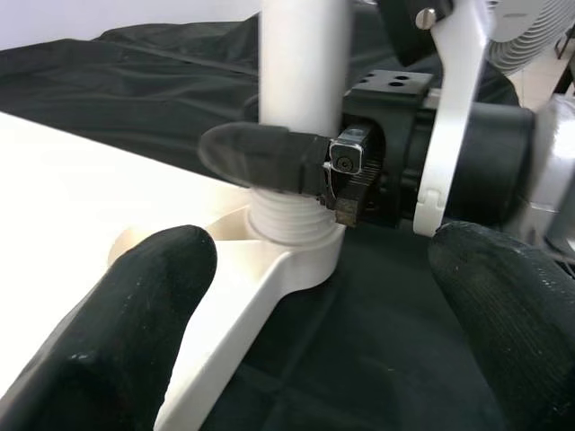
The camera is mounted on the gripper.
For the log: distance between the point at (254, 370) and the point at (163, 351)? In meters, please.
About 0.125m

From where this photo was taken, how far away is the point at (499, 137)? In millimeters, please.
About 122mm

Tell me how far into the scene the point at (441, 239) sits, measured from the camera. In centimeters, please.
About 9.6cm

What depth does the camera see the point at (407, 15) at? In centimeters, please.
About 10.4cm

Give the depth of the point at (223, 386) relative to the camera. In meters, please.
About 0.167m

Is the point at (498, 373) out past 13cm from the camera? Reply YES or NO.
NO

